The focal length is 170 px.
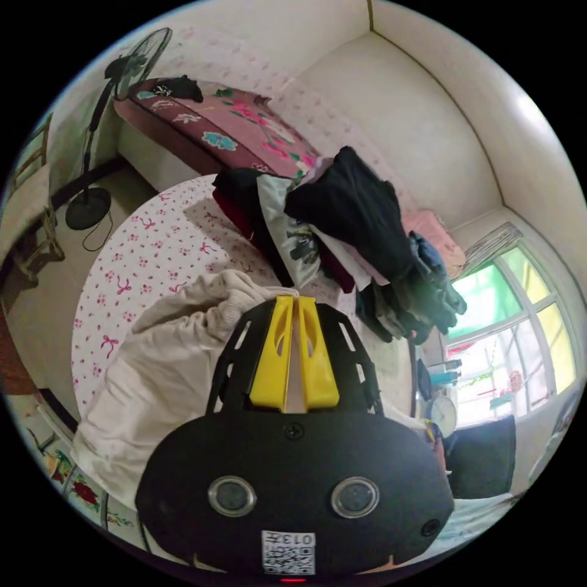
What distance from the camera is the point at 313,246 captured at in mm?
327

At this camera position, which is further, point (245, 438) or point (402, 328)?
point (402, 328)

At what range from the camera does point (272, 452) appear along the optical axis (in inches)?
1.57

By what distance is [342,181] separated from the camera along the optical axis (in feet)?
0.70

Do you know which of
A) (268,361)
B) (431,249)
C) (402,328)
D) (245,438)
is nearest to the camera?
(245,438)

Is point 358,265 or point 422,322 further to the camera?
point 422,322

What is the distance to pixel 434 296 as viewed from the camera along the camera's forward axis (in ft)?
1.18

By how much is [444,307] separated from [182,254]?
601 millimetres

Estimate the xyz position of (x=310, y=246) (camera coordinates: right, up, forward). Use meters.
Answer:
(0.026, 0.097, 0.315)

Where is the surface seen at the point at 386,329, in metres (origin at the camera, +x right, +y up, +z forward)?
(0.305, -0.107, 0.534)

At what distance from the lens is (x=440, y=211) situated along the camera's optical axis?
5.068 feet

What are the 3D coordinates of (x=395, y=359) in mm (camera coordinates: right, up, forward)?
(410, -253, 613)

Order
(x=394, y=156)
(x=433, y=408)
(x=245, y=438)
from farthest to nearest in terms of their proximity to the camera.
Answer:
(x=394, y=156)
(x=433, y=408)
(x=245, y=438)

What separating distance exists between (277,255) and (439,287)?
16.25 inches

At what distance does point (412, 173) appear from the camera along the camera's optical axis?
134.0 cm

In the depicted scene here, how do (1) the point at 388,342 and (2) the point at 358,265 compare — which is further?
(1) the point at 388,342

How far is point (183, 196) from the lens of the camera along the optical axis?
248 mm

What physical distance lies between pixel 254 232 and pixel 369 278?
25.1 centimetres

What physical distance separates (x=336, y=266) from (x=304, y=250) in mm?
115

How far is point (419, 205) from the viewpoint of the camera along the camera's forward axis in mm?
1584

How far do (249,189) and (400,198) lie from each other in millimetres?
2124

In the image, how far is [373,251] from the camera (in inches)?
9.48

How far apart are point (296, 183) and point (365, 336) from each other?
453 mm
